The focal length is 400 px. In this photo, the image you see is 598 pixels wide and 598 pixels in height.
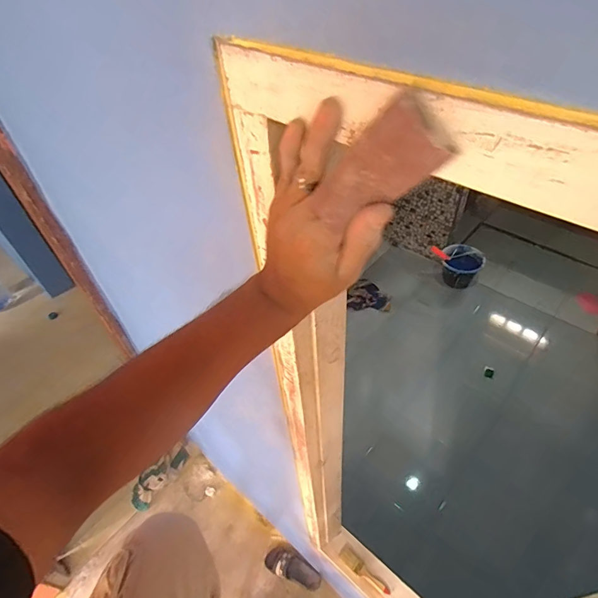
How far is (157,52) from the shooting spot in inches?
41.41

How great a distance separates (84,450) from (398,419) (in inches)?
89.11

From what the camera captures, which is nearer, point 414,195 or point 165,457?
point 165,457

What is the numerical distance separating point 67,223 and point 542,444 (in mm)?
2402

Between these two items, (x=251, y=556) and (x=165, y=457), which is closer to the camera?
(x=251, y=556)

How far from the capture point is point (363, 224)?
0.274m

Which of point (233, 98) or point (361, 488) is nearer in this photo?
point (233, 98)

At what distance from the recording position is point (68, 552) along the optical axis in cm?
180.6

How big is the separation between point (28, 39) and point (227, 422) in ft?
4.662

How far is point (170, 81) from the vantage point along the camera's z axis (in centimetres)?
111.6

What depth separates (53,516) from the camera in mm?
271

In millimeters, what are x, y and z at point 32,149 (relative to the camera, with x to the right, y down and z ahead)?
(-615, -344, 921)

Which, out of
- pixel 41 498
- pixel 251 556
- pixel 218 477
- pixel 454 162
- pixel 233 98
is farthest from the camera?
pixel 218 477

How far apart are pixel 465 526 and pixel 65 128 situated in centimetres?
257.4

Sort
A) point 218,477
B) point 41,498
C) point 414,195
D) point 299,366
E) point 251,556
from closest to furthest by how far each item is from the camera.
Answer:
1. point 41,498
2. point 299,366
3. point 251,556
4. point 218,477
5. point 414,195

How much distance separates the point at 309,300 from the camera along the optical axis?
1.059ft

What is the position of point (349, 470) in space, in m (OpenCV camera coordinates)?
(0.304, 1.042, 2.420)

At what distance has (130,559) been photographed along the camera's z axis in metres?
0.543

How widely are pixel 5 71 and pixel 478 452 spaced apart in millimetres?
2597

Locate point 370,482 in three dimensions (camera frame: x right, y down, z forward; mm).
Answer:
(432, 1106, 2411)

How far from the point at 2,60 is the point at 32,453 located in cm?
85.5

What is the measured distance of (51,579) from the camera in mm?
1729

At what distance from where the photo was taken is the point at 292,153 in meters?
0.290
